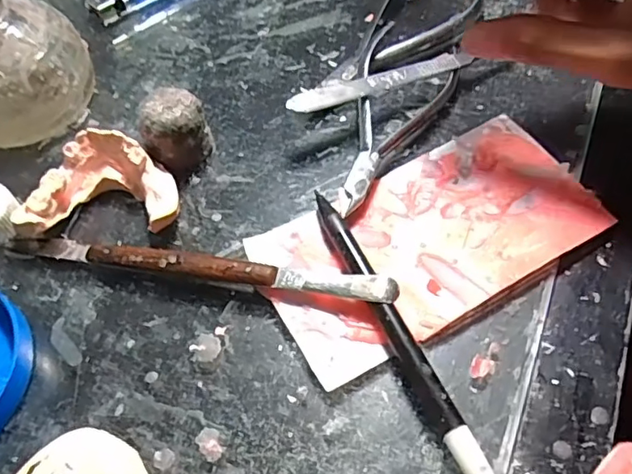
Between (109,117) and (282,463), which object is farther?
(109,117)

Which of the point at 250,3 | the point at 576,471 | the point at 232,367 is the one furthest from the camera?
the point at 250,3

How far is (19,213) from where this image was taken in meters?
0.243

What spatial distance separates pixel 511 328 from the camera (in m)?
0.222

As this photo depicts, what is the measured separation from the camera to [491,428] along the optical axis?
0.660 ft

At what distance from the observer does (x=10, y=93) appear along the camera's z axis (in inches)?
10.34

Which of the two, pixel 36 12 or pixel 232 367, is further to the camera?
pixel 36 12

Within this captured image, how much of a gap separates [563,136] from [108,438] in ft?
0.782

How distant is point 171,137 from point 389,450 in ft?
0.535

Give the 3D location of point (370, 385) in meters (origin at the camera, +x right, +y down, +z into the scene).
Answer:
(0.021, 0.056, 0.214)

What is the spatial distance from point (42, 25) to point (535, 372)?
0.272 m

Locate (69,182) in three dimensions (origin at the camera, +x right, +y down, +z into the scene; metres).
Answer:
(-0.113, -0.025, 0.260)

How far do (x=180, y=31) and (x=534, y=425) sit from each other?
281 mm

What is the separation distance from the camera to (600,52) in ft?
0.675

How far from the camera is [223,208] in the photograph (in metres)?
0.263

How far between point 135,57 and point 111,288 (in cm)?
15.3

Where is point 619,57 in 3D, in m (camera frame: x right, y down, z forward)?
(0.109, -0.065, 0.203)

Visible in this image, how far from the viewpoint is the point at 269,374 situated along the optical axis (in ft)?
0.718

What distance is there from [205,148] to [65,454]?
0.149 meters

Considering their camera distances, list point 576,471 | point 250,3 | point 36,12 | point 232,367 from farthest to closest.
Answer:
point 250,3
point 36,12
point 232,367
point 576,471

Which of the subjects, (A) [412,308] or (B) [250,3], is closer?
(A) [412,308]

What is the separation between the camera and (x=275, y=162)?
278mm

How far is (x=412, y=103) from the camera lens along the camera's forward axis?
290 millimetres
